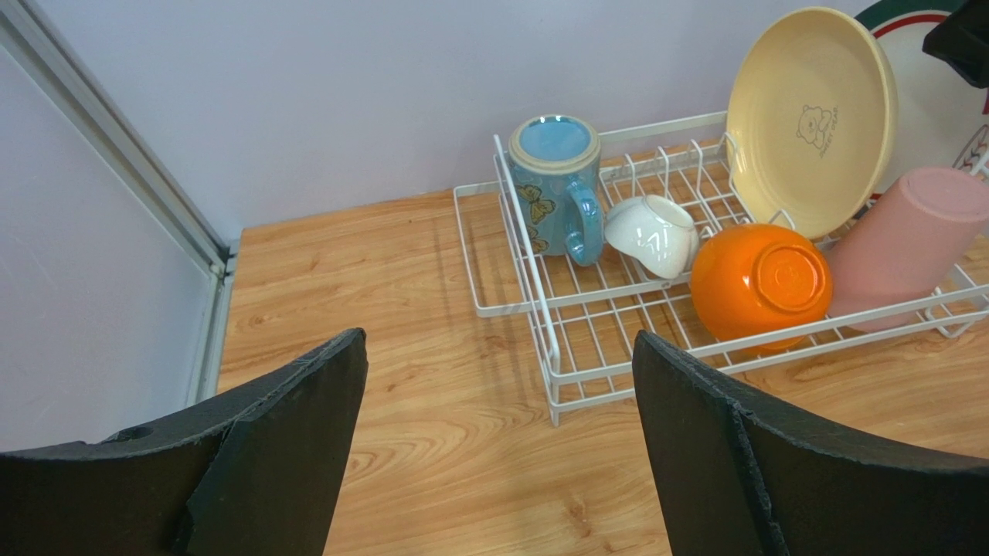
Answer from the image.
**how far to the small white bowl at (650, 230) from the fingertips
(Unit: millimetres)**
roughly 336 mm

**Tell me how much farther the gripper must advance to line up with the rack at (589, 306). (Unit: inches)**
Roughly 9.4 in ahead of the tips.

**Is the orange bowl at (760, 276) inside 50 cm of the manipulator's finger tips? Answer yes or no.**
yes

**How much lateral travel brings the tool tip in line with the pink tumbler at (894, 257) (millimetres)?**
It's 304 mm right.

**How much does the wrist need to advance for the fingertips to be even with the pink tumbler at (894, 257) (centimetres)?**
That'd be 18.4 cm.

